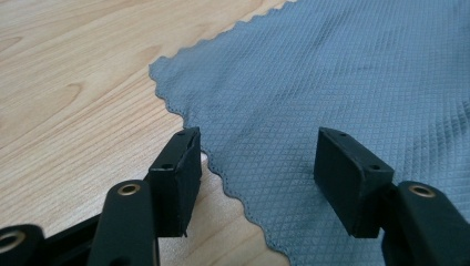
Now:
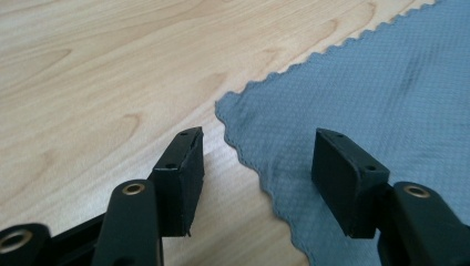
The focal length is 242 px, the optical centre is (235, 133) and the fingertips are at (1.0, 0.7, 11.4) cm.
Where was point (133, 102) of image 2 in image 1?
[77, 74]
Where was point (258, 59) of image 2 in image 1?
[191, 32]
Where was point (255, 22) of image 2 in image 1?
[189, 4]
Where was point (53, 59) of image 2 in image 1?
[5, 45]
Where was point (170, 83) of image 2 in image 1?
[111, 57]
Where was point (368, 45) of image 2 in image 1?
[288, 14]
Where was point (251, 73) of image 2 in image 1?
[183, 43]
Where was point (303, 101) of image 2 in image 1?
[226, 59]
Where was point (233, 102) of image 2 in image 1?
[165, 65]
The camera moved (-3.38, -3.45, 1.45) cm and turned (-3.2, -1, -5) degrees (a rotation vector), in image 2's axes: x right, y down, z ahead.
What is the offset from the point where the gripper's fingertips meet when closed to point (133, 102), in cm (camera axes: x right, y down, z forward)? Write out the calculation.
Match in image 1: (77, 74)
Lens distortion: small
Without the rotation = (77, 74) rotated by (3.2, 1, 5) degrees = (87, 47)
Shift in y = 47 - 102 = -55 px
Pixels from centre = 47 - 133 = -86 px
Depth = (focal length * move down - pixels from centre * move ahead) / shift = (242 * (-3.45) - (-86) * 1.45) / (-55) = (-834.9 - (-124.7)) / (-55) = -710.2 / (-55) = 12.9 cm
Right of the camera = (x - centre x) * depth / focal length = (133 - 235) * 12.9 / 242 = -5.4 cm
Down from the camera = (y - centre y) * depth / focal length = (102 - 133) * 12.9 / 242 = -1.7 cm
From the fingertips = (right, down, depth) - fingertips = (-5.4, -1.7, 12.9) - (1.0, 0.7, 11.4) = (-6.4, -2.4, 1.5) cm
Between the fingers? no
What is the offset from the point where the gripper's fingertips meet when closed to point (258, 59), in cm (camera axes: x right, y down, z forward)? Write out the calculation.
Match in image 1: (191, 32)
Lens distortion: small
Without the rotation = (191, 32) rotated by (3.2, 1, 5) degrees = (204, 13)
Shift in x = 204 - 258 = -54 px
Pixels from centre = 204 - 235 = -31 px
Depth = (focal length * move right - pixels from centre * move ahead) / shift = (242 * (-3.38) - (-31) * 1.45) / (-54) = (-817.96 - (-44.95)) / (-54) = -773.01 / (-54) = 14.3 cm
Right of the camera = (x - centre x) * depth / focal length = (258 - 235) * 14.3 / 242 = 1.4 cm
Down from the camera = (y - centre y) * depth / focal length = (59 - 133) * 14.3 / 242 = -4.4 cm
From the fingertips = (right, down, depth) - fingertips = (1.4, -4.4, 14.3) - (1.0, 0.7, 11.4) = (0.4, -5.1, 2.9) cm
Between the fingers? no
